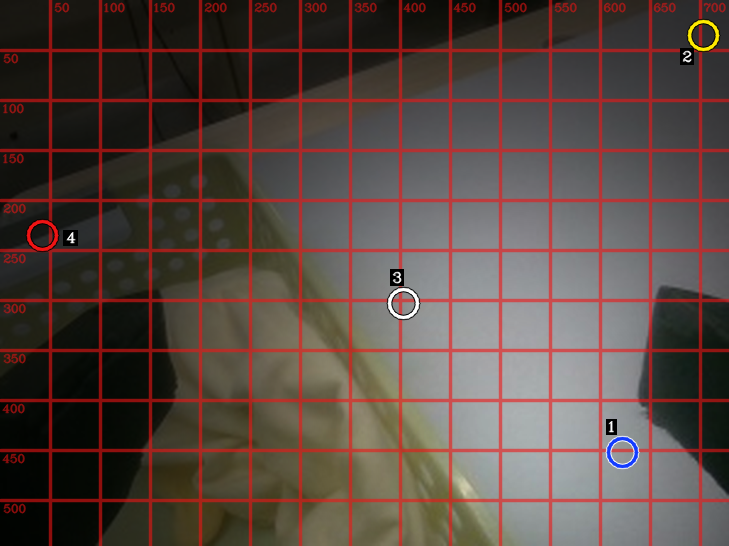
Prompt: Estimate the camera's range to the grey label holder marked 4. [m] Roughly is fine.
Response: about 0.27 m

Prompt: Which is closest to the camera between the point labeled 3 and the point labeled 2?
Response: the point labeled 3

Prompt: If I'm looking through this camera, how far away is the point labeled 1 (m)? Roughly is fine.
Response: about 0.24 m

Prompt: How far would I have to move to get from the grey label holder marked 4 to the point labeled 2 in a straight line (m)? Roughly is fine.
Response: about 0.57 m

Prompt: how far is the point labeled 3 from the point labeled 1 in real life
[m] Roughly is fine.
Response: about 0.13 m

